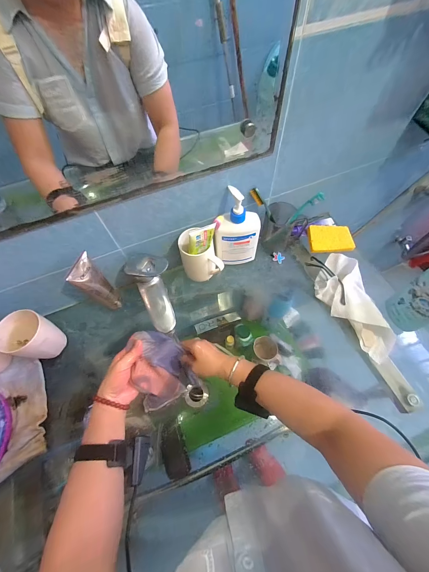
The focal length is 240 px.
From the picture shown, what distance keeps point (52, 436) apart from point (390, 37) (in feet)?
2.775

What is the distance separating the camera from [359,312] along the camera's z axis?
48.3cm

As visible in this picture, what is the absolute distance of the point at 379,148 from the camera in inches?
20.79

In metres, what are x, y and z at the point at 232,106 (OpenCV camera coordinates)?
(0.133, -1.297, 1.711)

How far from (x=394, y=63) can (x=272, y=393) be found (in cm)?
55.8

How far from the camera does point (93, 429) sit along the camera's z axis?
0.376 m

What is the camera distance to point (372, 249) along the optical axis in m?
1.209

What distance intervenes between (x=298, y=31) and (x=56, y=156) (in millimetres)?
802

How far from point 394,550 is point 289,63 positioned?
1.769 ft

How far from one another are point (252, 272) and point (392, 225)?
0.893 meters

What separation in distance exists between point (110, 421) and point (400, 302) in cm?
58.9

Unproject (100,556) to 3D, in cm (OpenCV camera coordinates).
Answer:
(-13.4, 31.6, 27.6)

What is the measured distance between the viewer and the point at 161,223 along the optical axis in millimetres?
454

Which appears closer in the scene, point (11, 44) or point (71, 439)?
point (71, 439)

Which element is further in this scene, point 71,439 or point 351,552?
point 71,439

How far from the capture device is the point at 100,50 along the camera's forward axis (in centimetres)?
59.3

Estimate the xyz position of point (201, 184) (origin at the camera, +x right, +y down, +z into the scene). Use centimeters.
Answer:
(-2.3, -18.0, 41.9)

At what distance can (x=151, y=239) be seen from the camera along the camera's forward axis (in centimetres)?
47.4

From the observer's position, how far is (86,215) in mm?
380

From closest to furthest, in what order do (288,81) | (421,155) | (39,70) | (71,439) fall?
(288,81) < (71,439) < (39,70) < (421,155)

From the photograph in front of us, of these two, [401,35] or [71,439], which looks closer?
[401,35]

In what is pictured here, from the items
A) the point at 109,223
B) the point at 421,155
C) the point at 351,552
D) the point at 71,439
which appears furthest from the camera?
the point at 421,155

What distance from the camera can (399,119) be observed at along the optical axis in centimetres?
48.0
